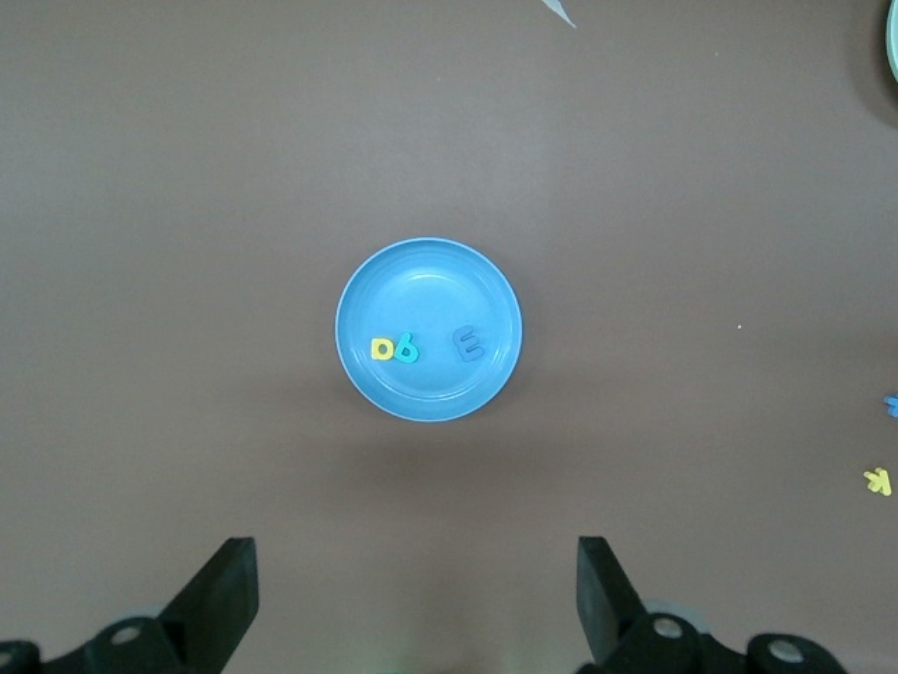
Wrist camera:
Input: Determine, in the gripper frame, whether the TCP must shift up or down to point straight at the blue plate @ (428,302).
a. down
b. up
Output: b.
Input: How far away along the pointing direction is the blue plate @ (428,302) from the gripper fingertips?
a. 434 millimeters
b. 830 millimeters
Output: a.
